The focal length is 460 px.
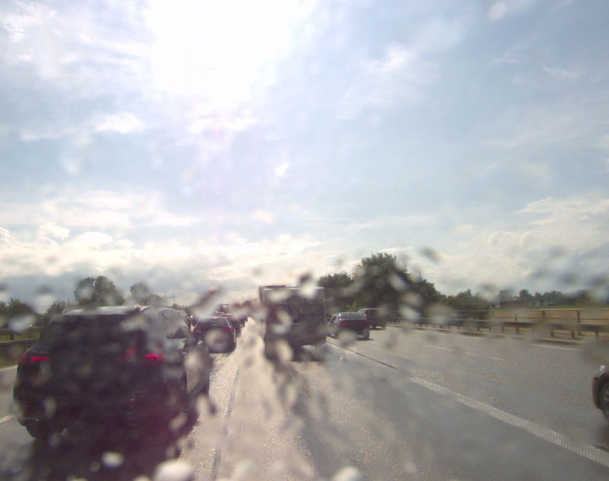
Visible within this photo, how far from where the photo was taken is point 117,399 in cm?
419

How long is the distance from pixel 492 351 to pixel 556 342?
18.3 feet

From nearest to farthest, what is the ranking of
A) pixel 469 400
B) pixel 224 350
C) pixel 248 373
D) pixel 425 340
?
pixel 469 400
pixel 248 373
pixel 224 350
pixel 425 340

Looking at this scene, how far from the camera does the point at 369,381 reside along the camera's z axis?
968 centimetres

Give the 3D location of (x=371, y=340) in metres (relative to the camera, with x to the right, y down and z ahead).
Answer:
(3.14, 4.95, 23.33)

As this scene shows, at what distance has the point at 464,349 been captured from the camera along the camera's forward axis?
1733 cm

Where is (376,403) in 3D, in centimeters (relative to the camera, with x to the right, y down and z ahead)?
(110, 256, 730)

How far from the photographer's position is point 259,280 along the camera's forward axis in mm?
43806

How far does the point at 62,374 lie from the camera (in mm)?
4282

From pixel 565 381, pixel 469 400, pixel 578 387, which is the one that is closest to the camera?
pixel 469 400

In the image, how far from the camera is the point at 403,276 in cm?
6262

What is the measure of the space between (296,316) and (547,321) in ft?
47.7

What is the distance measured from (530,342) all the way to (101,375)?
1991cm

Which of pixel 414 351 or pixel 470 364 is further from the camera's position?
pixel 414 351

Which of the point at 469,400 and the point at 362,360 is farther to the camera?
the point at 362,360

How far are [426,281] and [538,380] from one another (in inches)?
2174

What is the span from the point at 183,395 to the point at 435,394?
4.68m

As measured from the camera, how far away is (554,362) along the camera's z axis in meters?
13.0

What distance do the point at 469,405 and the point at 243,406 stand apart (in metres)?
3.42

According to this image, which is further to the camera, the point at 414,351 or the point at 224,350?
the point at 224,350

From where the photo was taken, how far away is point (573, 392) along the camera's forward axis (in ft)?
27.7

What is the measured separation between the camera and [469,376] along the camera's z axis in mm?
10481

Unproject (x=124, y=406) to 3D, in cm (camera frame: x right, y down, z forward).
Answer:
(-182, 165, 421)
